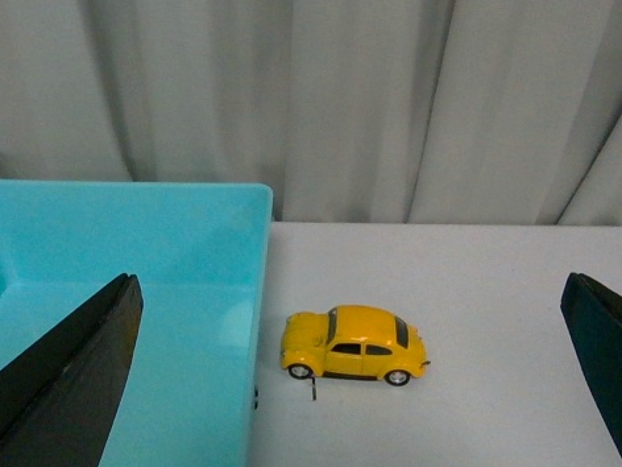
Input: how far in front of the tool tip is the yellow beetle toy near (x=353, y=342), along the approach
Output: 17.7 centimetres
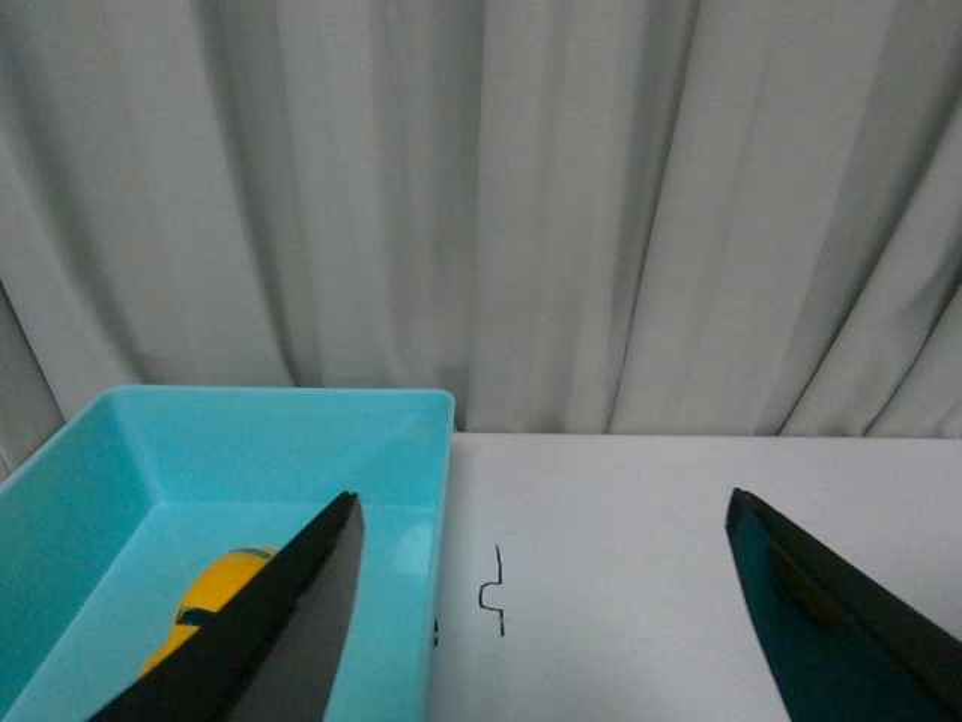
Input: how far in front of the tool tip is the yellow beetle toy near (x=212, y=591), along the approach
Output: 15.3 centimetres
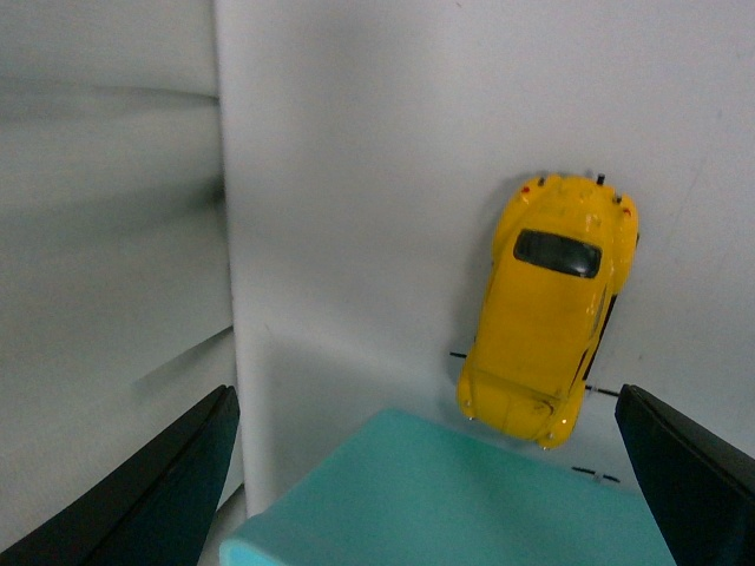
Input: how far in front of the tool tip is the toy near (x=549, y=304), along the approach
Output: 5.3 centimetres
